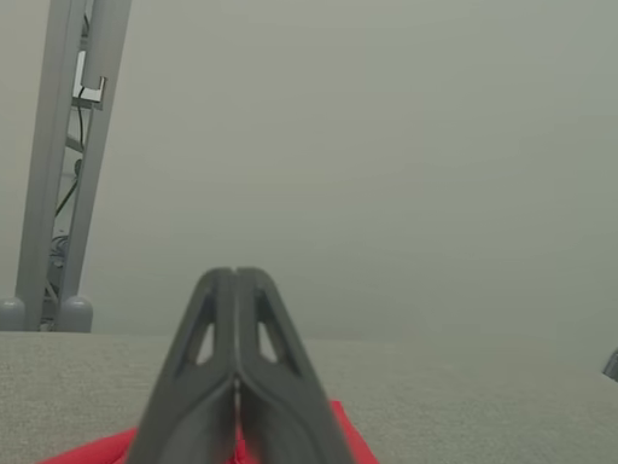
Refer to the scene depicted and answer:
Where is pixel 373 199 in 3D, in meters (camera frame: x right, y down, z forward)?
(0.082, -0.041, 0.781)

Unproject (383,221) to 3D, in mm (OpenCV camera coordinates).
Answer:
(96, -13, 800)

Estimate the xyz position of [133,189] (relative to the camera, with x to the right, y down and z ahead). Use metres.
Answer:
(-0.196, -0.048, 0.646)

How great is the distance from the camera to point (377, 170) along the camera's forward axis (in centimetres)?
76.4

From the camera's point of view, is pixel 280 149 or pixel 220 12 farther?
pixel 280 149

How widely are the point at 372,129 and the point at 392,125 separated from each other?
0.092ft

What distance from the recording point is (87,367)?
36.4 centimetres

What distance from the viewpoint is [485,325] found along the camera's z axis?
963 millimetres

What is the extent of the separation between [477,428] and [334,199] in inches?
14.76

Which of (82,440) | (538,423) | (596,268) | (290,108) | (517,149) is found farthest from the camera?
(596,268)

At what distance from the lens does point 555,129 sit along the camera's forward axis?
2.806ft

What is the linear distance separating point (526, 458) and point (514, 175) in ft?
1.68

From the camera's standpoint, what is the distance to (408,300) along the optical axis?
0.88 meters

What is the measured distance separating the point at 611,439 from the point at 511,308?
478mm

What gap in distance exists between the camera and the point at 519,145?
0.84 meters

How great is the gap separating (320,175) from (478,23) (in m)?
0.26

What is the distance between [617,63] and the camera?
0.85 m

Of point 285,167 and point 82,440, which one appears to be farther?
point 285,167

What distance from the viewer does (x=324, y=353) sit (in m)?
0.49

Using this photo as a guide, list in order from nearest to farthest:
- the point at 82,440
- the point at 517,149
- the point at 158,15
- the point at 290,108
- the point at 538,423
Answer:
1. the point at 82,440
2. the point at 538,423
3. the point at 158,15
4. the point at 290,108
5. the point at 517,149

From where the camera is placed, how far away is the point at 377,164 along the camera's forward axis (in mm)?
761

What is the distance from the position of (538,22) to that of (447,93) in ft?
0.48

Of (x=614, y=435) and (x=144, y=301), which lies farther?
(x=144, y=301)
